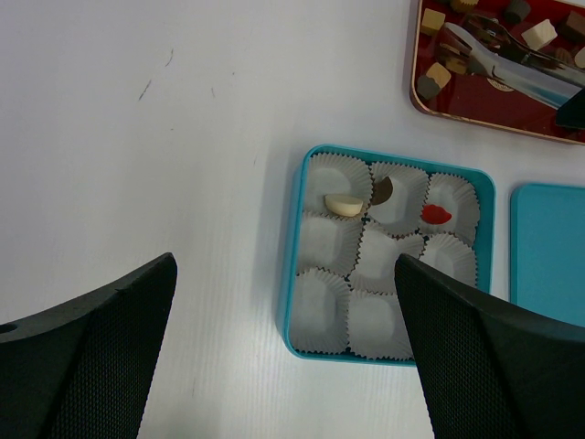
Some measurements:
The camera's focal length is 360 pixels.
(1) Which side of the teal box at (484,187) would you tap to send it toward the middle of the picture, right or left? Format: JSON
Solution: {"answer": "right"}
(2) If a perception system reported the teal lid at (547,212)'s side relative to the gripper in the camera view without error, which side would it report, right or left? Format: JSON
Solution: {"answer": "right"}
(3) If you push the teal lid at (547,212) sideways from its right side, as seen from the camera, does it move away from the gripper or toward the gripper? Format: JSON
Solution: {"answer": "toward the gripper"}
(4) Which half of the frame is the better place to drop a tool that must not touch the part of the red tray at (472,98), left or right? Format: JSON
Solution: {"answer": "left"}
